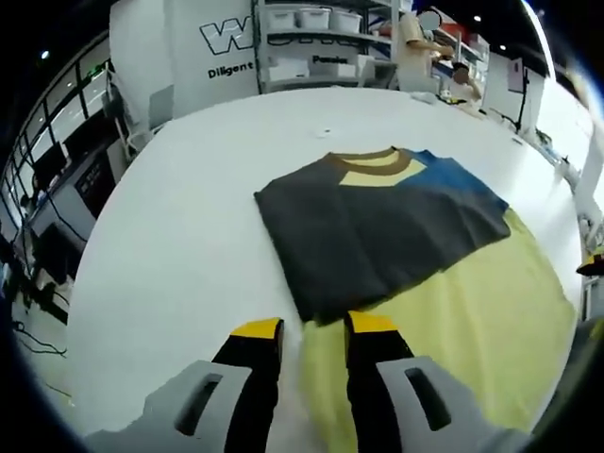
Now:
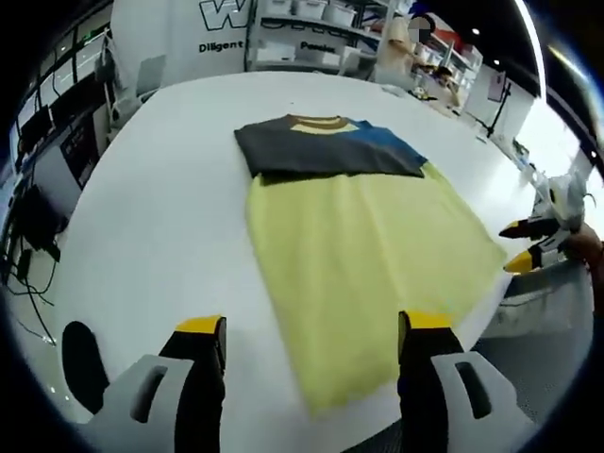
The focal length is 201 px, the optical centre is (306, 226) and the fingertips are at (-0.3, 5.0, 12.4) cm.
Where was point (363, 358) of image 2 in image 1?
out of view
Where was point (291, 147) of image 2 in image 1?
[350, 223]
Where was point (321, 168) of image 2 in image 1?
[408, 268]
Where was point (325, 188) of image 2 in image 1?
[419, 307]
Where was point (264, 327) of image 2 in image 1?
out of view
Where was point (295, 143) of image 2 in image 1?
[355, 214]
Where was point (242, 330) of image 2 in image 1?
out of view
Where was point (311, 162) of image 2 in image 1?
[391, 257]
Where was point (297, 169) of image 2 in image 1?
[378, 286]
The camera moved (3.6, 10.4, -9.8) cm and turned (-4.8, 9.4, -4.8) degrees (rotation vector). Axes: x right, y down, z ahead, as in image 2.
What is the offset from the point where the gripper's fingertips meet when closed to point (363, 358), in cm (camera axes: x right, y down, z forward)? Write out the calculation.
Match in image 1: out of view, so can't triangulate
Depth by eye: about 13.1 cm
Right of the camera: about 4.6 cm
Down from the camera: about 10.6 cm
Offset = (right, down, depth) - fingertips = (4.6, 10.6, 13.1) - (-0.3, 5.0, 12.4) = (4.9, 5.6, 0.7) cm
Between the fingers? no
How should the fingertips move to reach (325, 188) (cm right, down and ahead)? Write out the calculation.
Match in image 1: (419, 307)
Lens distortion: too large to triangulate
Depth by eye: about 24.2 cm
Right of the camera = (x - centre x) * depth / focal length = (325 - 306) * 24.2 / 201 = 2.3 cm
Down from the camera = (y - centre y) * depth / focal length = (188 - 226) * 24.2 / 201 = -4.6 cm
Offset = (right, down, depth) - fingertips = (2.3, -4.6, 24.2) - (-0.3, 5.0, 12.4) = (2.6, -9.6, 11.8) cm
Between the fingers? no
